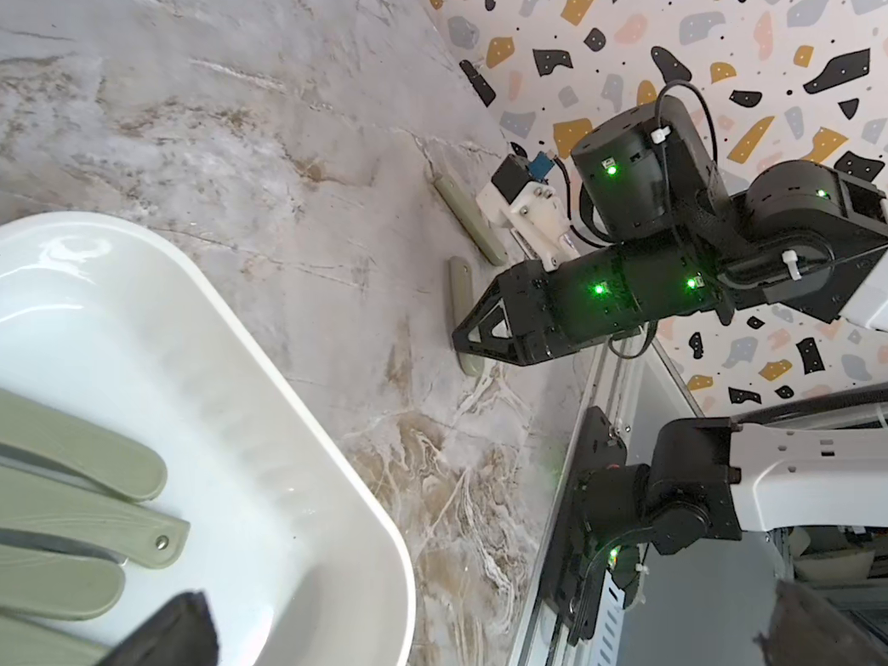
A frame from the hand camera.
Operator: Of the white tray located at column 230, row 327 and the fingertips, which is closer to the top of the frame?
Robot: the white tray located at column 230, row 327
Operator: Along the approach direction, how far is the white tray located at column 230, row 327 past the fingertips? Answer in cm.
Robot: approximately 16.2 cm
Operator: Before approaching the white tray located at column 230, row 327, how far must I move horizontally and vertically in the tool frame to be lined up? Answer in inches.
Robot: left by 4.6 in and down by 1.7 in
